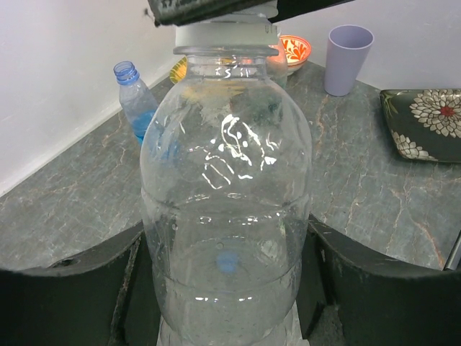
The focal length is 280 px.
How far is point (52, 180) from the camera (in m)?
0.571
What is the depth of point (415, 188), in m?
0.500
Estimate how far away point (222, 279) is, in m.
0.079
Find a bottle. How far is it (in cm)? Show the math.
Pixel: (140, 106)
Endpoints: (122, 107), (151, 93)
Span in the image = sqrt((151 - 122)^2 + (107 - 93)^2) = 32 px
Physical span: about 5.0 cm
Depth = focal length * physical span / span in the image = 280 * 5.0 / 32 = 43.8 cm
